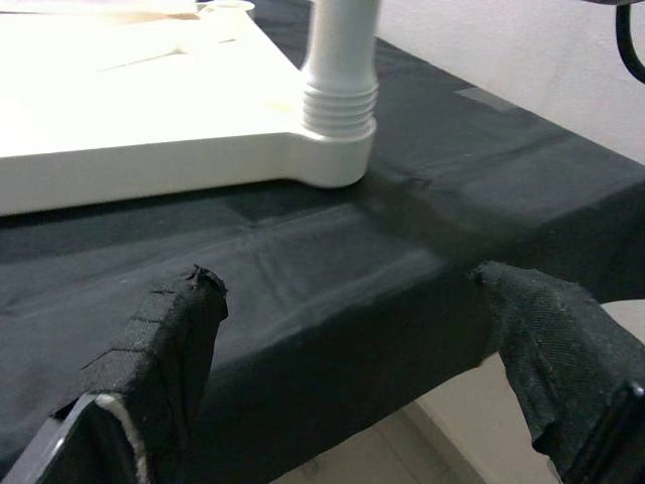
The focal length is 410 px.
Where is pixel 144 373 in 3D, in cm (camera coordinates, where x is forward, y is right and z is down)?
(6.4, -2.8, 2.1)

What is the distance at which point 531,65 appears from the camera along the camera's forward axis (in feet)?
1.44

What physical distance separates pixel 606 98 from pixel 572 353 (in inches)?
16.88

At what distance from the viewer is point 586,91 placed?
40.5cm

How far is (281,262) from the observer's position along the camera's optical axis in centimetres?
19.3

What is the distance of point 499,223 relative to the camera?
241 mm

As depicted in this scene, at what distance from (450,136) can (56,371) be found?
0.972 feet

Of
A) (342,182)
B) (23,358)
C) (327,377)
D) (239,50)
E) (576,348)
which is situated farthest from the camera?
(239,50)

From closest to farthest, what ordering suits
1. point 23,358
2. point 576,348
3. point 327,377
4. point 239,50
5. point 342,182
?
point 576,348 < point 23,358 < point 327,377 < point 342,182 < point 239,50

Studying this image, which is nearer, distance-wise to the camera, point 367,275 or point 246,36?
point 367,275

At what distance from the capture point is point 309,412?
195mm

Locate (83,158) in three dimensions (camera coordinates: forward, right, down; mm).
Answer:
(201, -121, -42)

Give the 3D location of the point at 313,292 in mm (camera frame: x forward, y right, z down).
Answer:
(182, -5, 23)

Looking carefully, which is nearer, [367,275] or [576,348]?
[576,348]

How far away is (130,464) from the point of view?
0.06 metres

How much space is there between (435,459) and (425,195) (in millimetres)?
746

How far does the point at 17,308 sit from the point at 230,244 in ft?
0.29

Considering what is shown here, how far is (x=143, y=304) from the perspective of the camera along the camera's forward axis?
78 mm

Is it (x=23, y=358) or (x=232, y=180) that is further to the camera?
(x=232, y=180)

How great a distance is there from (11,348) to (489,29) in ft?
1.72

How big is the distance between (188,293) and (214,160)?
0.16 meters

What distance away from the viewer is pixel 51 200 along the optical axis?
8.02 inches

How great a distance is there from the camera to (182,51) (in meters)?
0.38
